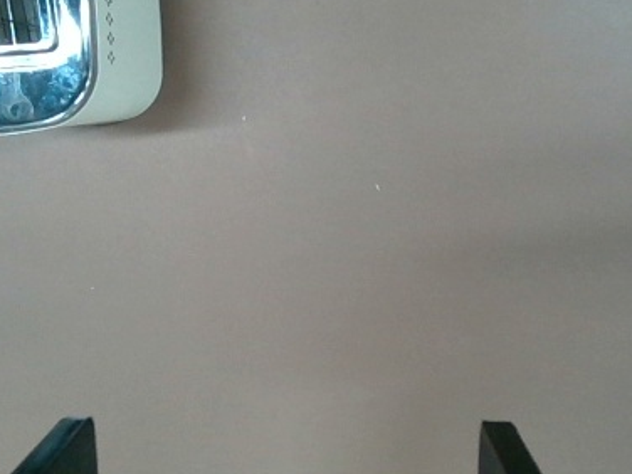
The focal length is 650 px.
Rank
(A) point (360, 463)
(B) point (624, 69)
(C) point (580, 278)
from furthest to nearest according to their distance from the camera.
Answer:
(A) point (360, 463) → (C) point (580, 278) → (B) point (624, 69)

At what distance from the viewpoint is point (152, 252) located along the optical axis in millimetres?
636

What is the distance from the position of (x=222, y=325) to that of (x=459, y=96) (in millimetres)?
314

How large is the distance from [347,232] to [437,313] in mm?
118

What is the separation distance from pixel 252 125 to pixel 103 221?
174mm

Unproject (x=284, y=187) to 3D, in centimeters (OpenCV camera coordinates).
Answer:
(-2.9, -4.7, 61.3)

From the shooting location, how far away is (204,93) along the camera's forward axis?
60.0 cm

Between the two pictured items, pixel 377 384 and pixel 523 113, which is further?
pixel 377 384

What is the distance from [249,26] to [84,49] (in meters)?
0.186

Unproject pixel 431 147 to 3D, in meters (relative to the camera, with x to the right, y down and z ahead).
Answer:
(0.106, -0.083, 0.596)

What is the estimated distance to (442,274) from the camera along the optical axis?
2.036ft

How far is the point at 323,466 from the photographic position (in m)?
0.671

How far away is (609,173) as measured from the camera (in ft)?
1.935

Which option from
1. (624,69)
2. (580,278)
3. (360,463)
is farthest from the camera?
(360,463)

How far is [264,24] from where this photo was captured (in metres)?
0.583

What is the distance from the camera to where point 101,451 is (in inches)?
26.95

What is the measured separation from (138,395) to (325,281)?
0.226 m

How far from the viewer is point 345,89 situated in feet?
1.936

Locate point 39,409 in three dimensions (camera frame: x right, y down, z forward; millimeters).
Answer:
(-284, 177, 679)

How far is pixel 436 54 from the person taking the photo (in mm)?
578

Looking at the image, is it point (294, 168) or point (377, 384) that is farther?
point (377, 384)

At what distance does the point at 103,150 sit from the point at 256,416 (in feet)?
0.990
